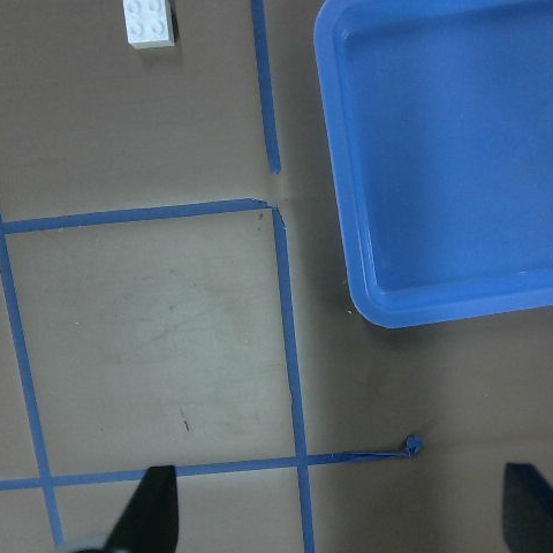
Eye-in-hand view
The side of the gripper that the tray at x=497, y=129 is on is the right.
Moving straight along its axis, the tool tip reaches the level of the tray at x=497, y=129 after 30 centimeters.
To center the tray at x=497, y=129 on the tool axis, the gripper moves 15 centimeters right and 15 centimeters up.
